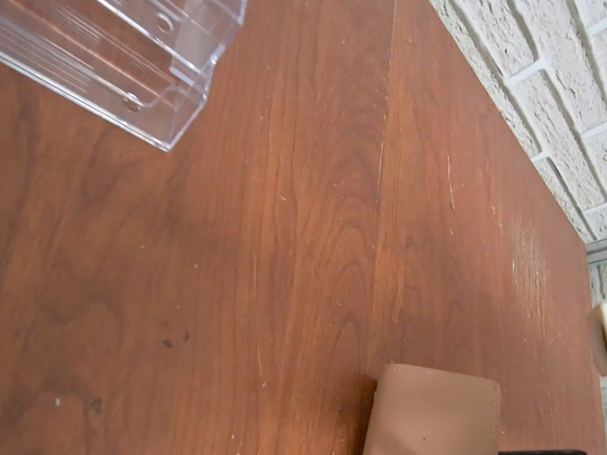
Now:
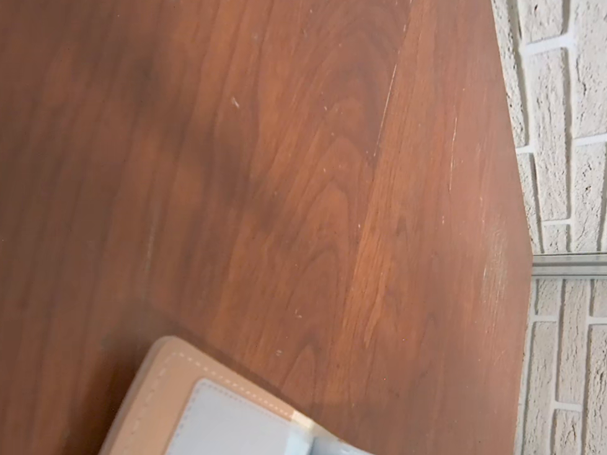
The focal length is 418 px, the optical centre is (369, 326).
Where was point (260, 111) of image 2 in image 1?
[297, 198]
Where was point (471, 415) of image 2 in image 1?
[526, 386]
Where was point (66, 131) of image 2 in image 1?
[216, 231]
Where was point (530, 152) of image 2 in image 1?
[546, 157]
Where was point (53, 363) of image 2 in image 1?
[224, 326]
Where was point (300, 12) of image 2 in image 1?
[310, 140]
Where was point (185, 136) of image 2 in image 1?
[262, 221]
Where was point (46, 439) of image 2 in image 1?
[226, 357]
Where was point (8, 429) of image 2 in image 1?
[213, 351]
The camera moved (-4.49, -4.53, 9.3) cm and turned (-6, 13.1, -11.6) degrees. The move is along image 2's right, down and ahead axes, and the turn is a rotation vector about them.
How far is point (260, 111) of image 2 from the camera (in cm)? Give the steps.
In image 1: (297, 198)
Lens distortion: small, but non-square pixels can throw off triangulation
Depth by eye ≈ 13.3 cm
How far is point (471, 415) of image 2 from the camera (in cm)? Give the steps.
In image 1: (526, 386)
Lens distortion: small, but non-square pixels can throw off triangulation
Depth by eye ≈ 40.5 cm
